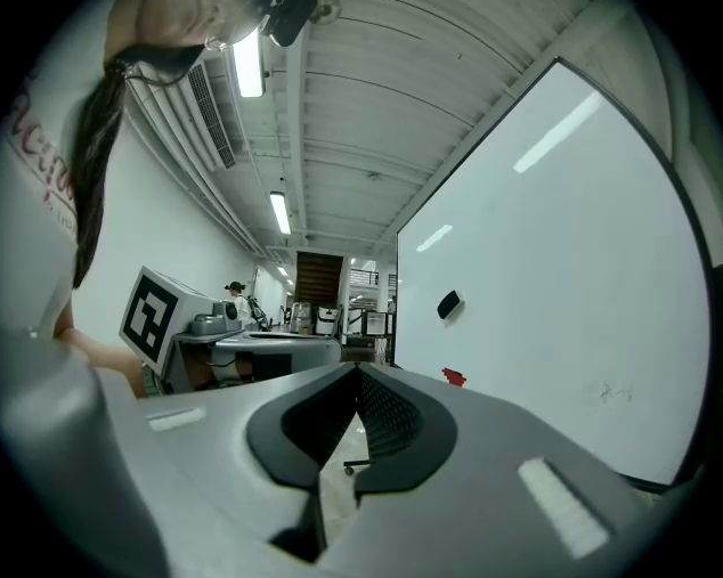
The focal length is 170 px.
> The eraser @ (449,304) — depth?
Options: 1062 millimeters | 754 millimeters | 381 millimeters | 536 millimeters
536 millimeters
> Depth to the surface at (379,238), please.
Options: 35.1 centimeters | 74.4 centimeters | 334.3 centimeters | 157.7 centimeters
334.3 centimeters
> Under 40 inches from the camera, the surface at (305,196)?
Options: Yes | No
No
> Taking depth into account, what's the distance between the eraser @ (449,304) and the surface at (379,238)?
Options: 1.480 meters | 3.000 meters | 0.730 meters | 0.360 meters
3.000 meters
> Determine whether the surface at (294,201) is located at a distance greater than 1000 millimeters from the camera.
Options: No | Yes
Yes
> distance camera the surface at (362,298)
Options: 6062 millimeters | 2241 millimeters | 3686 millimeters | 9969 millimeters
3686 millimeters
